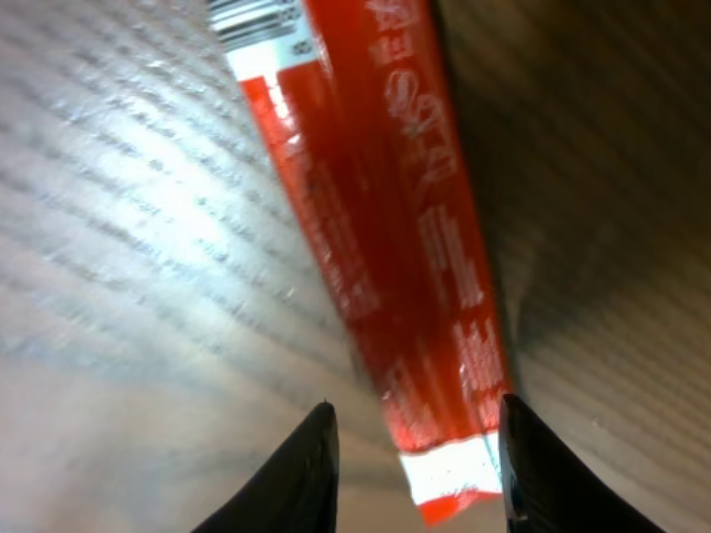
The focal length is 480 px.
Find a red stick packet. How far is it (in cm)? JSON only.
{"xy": [334, 61], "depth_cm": 7.1}
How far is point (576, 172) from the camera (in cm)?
8.8
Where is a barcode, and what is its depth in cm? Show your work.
Pixel: (242, 24)
Edge pixels: (212, 25), (296, 25)
Apparent size = 296 - 212 = 84 px
Actual size ≈ 1.3 cm
Distance from the camera = focal length × actual size / apparent size = 480 × 1.3 / 84 = 7.4 cm
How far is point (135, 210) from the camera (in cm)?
8.5
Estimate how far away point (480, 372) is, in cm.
9.9
